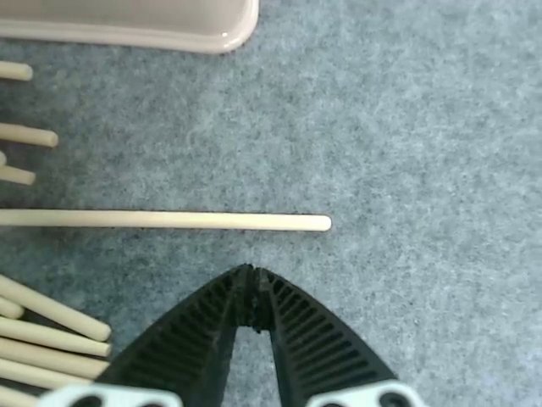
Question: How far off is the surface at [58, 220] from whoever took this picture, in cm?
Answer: 13.3 centimeters.

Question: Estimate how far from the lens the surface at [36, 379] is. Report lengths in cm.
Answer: 12.5 centimeters.

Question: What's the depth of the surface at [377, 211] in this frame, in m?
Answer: 0.145 meters.

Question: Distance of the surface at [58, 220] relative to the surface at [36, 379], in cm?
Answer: 5.3 centimeters.

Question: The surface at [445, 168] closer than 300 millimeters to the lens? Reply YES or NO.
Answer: YES.

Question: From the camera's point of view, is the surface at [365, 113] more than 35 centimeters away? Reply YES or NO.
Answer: NO.

